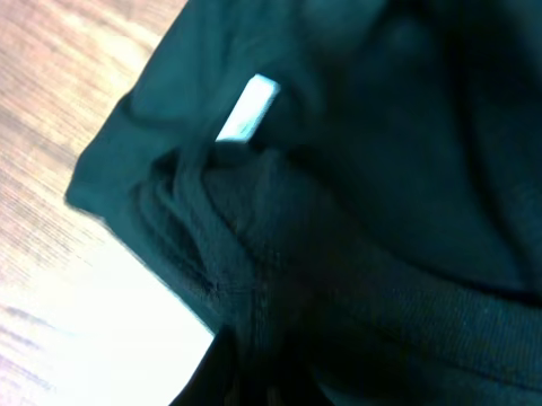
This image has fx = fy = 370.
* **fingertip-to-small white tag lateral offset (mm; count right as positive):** +3
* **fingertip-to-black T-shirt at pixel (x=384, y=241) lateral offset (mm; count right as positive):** +55
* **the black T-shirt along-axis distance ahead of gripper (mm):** 60
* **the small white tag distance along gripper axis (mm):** 82
